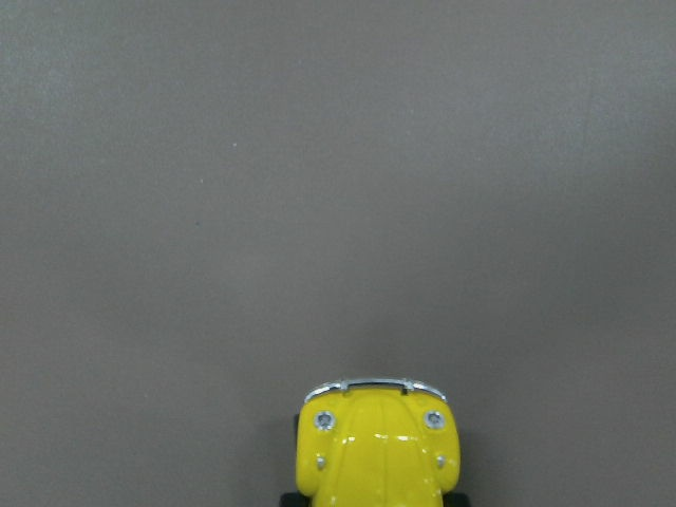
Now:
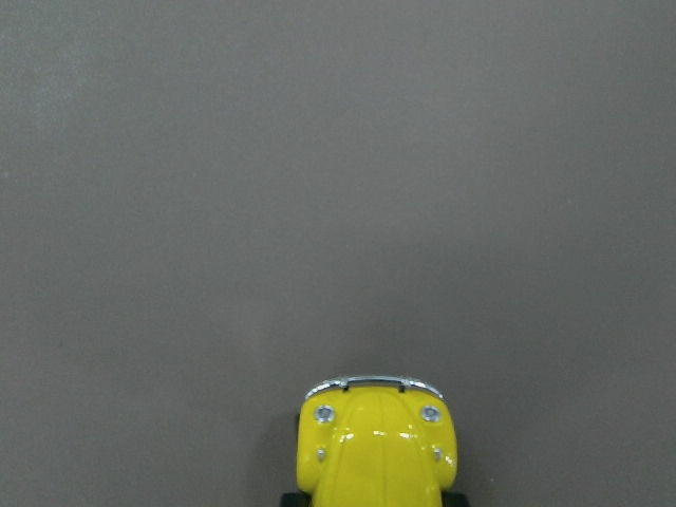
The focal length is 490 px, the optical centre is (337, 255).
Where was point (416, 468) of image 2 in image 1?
moved
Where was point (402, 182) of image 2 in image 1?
[366, 352]
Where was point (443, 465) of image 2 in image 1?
moved
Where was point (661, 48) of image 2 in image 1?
[649, 179]
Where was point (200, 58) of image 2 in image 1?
[150, 232]
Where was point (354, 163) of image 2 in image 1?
[315, 335]
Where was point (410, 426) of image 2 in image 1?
moved
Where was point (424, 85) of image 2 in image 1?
[389, 242]
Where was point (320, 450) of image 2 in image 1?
moved
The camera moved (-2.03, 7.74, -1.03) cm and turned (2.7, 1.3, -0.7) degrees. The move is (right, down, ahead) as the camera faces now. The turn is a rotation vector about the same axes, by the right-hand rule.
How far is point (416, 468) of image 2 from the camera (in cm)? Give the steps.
Match in image 1: it moved, so can't triangulate
Estimated depth ≈ 13.2 cm
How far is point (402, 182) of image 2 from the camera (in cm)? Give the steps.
Match in image 1: (366, 352)
Lens distortion: small
Corrected for the turn = (366, 352) rotated by (-2.7, -1.3, 0.7) degrees = (354, 376)
Parallax in y = 376 - 182 = 194 px
Pixels from centre = 376 - 255 = 121 px
Depth = (focal length * move down - pixels from centre * move ahead) / parallax = (490 * 7.74 - 121 * (-1.03)) / 194 = (3792.6 - (-124.63)) / 194 = 3917.23 / 194 = 20.2 cm
